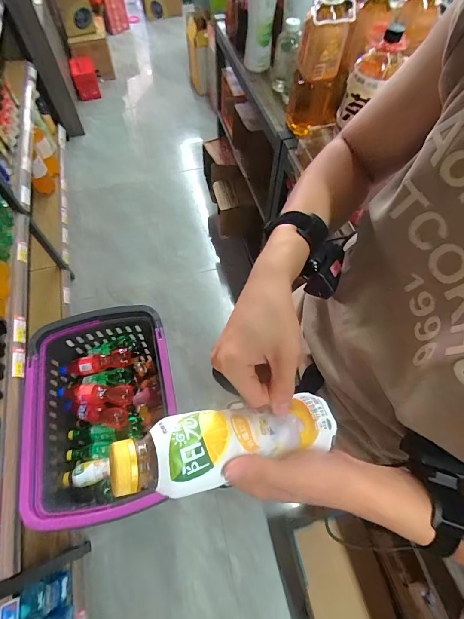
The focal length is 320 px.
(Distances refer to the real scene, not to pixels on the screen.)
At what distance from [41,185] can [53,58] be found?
2.985 feet

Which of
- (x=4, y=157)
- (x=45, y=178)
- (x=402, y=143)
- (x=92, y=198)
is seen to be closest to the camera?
(x=402, y=143)

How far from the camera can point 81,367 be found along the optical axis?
109.5cm

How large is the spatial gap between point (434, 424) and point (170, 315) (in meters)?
1.340

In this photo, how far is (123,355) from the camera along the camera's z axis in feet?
3.693

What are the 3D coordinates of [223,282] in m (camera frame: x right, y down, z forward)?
(-0.057, -0.167, 1.920)

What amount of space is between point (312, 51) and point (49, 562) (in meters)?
1.535

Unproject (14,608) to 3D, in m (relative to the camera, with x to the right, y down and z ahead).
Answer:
(-0.491, 0.669, 0.720)

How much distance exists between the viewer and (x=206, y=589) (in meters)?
1.090

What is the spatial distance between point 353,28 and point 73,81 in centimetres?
212.2

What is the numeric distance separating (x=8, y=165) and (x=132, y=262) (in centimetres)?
77.8

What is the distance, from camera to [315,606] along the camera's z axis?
36.88 inches

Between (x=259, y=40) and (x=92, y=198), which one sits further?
(x=92, y=198)

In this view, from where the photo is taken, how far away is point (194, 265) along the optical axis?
5.947 feet

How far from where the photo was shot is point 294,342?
0.286 meters

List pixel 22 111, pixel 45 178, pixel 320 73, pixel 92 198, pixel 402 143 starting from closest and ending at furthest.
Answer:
pixel 402 143
pixel 320 73
pixel 22 111
pixel 45 178
pixel 92 198

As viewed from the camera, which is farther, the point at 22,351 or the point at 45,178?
the point at 45,178

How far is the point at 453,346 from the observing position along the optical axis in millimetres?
267

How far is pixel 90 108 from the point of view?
2.274 meters

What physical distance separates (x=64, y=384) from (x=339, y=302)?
39.65 inches

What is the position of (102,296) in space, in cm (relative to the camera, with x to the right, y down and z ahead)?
(-66.3, -6.7, 160.1)

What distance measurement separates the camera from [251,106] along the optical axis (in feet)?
4.152

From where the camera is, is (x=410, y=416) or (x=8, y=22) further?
(x=8, y=22)
